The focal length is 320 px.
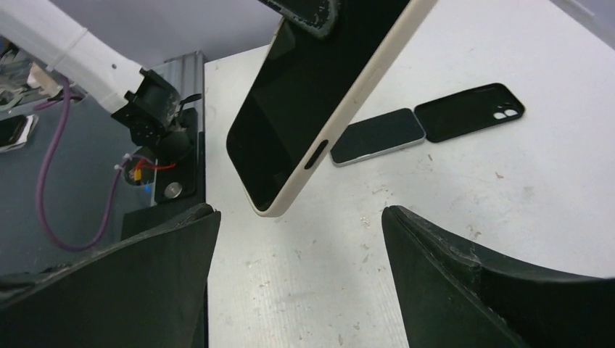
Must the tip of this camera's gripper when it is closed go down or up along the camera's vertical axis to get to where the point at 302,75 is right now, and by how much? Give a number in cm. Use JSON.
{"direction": "up", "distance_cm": 6.8}

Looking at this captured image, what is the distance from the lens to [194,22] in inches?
26.62

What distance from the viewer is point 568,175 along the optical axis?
409mm

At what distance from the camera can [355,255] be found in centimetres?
40.3

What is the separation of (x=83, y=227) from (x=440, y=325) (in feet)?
1.91

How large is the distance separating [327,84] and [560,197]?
0.41m

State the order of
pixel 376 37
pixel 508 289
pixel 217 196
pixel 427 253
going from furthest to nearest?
pixel 217 196 > pixel 376 37 > pixel 427 253 > pixel 508 289

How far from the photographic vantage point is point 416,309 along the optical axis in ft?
0.35

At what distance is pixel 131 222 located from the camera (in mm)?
493

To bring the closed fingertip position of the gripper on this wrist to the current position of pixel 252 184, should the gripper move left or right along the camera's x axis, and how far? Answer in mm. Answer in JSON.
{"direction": "left", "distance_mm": 28}

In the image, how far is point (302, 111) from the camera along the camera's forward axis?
0.520 feet

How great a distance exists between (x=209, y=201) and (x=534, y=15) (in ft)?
2.26

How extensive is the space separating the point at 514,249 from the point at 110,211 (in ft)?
1.93

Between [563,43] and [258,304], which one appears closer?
[258,304]

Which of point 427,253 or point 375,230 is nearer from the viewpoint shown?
point 427,253

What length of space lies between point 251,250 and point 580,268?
39.2 centimetres

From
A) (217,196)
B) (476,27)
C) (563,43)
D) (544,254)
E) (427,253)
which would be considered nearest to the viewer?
(427,253)

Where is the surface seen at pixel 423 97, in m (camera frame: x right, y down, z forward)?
(0.199, -0.128, 0.529)

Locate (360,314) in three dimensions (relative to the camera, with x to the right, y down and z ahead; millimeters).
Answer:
(64, 164, 365)

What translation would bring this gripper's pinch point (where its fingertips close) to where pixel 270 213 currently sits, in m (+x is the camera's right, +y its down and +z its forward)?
(-0.017, 0.004, 0.026)

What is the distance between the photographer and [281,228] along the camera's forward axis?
1.458 ft

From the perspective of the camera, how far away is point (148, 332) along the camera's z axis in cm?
8.5

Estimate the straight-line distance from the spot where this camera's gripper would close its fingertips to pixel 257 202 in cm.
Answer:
4.0

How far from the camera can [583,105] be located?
0.47 metres

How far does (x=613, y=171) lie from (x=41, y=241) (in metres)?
0.84

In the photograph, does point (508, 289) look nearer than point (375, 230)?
Yes

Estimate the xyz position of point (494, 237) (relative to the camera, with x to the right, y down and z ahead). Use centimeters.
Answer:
(23.3, 7.9, 38.4)
